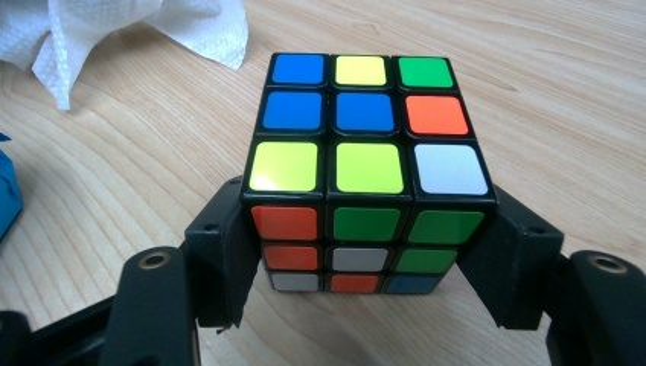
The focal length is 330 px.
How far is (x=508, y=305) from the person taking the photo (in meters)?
0.071

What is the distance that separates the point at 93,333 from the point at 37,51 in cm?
20.2

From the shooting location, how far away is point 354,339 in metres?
0.105

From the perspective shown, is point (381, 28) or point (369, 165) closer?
point (369, 165)

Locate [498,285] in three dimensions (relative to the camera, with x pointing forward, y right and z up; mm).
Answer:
(73, 40, -23)

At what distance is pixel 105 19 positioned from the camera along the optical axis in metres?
0.187

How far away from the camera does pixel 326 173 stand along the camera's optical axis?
0.073 meters

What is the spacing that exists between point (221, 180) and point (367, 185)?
0.309 feet

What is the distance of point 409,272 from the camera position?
87 millimetres

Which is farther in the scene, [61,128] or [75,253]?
[61,128]

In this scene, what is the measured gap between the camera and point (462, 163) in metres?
0.074

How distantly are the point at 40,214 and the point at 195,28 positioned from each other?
13.9 centimetres

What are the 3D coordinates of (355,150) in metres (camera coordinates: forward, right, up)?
(0.076, 0.008, 0.008)

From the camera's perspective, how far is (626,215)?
129 millimetres

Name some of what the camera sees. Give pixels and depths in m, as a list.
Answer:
- single scrambled cube (366, 174): 0.071 m

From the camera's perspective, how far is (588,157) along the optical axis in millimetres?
147

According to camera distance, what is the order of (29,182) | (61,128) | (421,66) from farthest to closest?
(61,128) → (29,182) → (421,66)

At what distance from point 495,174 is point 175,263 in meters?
0.133
